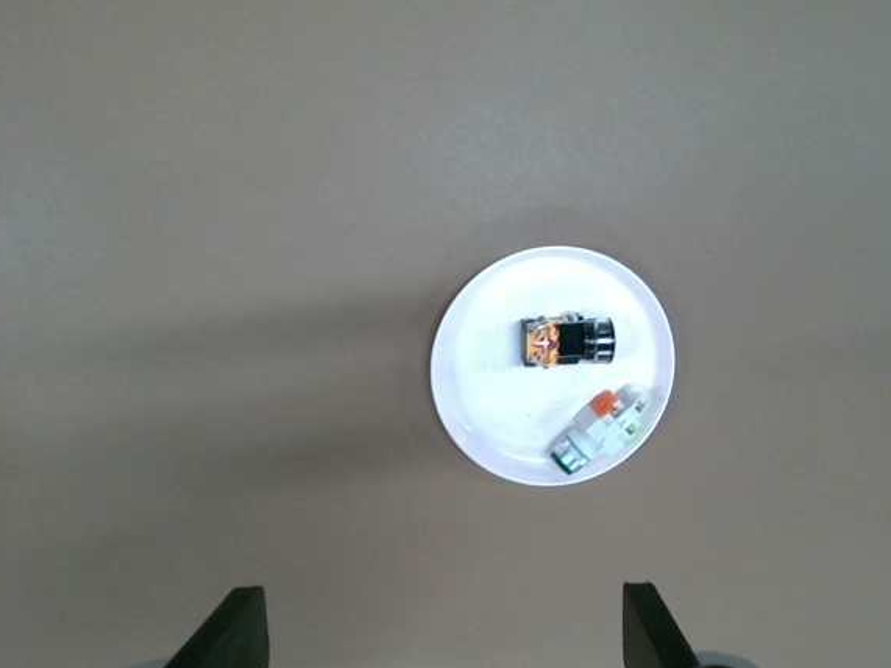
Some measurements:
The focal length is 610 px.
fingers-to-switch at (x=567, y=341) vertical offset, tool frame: up: 5.2 cm
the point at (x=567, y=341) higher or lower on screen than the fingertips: higher
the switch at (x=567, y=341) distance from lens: 43.9 cm
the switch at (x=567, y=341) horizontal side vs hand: right
